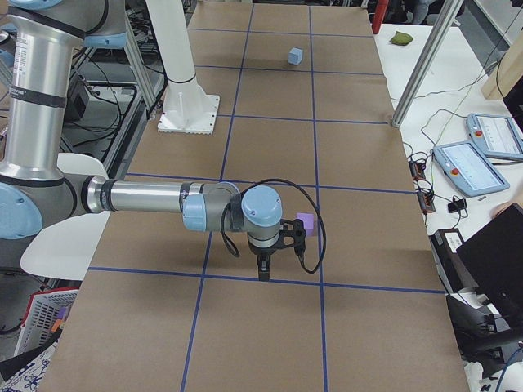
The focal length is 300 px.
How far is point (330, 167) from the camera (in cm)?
129.2
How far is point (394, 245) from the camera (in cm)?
108.5
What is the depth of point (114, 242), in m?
1.086
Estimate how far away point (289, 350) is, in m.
0.891
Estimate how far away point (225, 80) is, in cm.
163.9
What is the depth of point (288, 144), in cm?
137.4
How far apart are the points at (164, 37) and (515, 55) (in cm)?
170.1
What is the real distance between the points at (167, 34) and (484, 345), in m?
1.461
